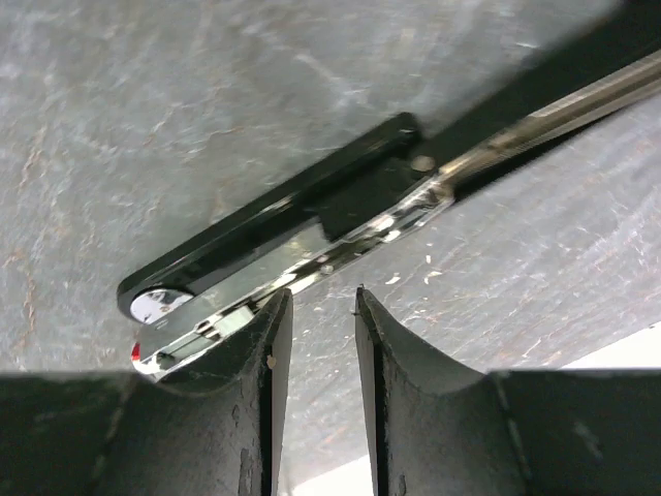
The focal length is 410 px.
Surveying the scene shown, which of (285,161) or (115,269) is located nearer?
(285,161)

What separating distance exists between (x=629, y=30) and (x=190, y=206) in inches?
6.28

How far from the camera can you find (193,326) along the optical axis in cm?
17.5

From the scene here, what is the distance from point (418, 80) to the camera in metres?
0.13

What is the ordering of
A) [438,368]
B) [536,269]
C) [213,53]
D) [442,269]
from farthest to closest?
[536,269] → [442,269] → [213,53] → [438,368]

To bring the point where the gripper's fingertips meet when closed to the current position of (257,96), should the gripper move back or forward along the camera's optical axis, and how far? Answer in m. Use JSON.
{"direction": "back", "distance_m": 0.024}

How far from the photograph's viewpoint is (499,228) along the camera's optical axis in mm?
213

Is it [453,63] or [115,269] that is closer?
[453,63]

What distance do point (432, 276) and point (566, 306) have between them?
0.16m

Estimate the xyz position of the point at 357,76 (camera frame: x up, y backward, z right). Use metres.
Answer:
(0.054, -0.128, 0.009)

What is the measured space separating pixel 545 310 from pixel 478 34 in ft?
0.83

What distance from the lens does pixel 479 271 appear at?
0.796 feet

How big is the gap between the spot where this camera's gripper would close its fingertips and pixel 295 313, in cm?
8.6

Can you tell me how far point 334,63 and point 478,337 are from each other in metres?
0.27

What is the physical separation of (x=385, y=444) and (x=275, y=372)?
0.03 metres

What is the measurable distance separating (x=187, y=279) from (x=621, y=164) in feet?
0.69

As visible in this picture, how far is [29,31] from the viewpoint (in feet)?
0.32

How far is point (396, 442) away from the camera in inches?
2.59

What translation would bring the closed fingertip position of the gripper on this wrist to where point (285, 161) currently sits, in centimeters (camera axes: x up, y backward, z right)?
(5.0, 0.2, -1.3)

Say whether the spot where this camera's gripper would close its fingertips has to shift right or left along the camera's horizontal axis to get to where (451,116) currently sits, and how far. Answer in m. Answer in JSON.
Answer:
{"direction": "right", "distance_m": 0.048}

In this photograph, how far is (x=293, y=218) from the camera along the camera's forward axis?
15.9 cm

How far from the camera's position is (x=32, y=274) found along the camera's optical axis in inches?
6.31

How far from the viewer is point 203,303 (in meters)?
0.17

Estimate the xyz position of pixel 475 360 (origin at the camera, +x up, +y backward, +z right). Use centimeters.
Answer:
(-10.3, -37.0, 13.5)

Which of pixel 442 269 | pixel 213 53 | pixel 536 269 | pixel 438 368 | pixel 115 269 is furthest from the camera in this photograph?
pixel 536 269

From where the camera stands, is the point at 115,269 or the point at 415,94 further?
the point at 115,269

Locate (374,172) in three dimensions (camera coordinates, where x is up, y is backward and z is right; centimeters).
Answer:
(2.7, -14.3, 1.6)
